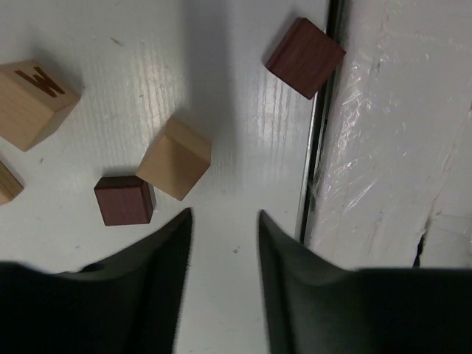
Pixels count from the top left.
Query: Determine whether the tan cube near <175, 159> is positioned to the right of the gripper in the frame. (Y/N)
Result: N
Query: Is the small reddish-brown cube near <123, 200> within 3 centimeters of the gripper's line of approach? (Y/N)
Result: N
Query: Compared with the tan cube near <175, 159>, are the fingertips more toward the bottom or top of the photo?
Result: bottom
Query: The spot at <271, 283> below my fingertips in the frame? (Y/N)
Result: Y
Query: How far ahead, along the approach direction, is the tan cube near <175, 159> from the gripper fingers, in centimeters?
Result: 2.3 centimeters
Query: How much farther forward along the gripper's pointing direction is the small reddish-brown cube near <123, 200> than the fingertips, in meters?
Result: 0.022 meters
